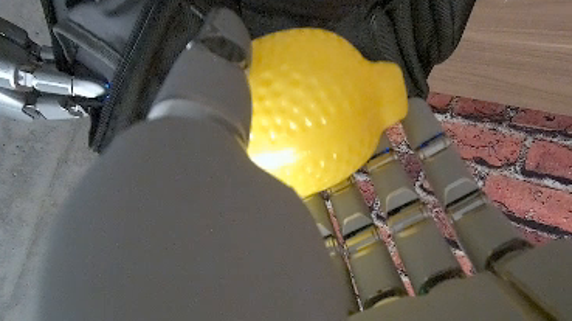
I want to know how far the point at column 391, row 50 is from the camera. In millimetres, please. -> 315 mm.
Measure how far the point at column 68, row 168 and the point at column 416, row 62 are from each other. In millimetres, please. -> 949 mm.
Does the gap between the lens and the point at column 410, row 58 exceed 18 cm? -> Yes.
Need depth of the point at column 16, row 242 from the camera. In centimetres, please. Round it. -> 93 cm.
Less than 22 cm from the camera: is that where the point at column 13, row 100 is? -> No.
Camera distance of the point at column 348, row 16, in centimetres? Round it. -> 32 cm.
